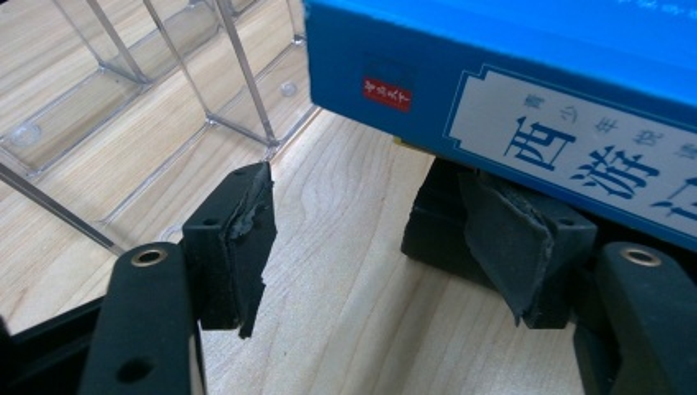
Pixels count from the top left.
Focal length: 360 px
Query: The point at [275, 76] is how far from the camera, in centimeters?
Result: Around 21.6 cm.
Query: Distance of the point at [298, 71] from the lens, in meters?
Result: Approximately 0.217 m.
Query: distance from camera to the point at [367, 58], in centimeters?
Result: Approximately 7.7 cm.
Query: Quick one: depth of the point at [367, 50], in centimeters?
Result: About 7.6 cm from the camera.
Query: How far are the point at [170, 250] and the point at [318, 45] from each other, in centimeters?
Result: About 5.4 cm.
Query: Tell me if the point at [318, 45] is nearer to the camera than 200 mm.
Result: yes
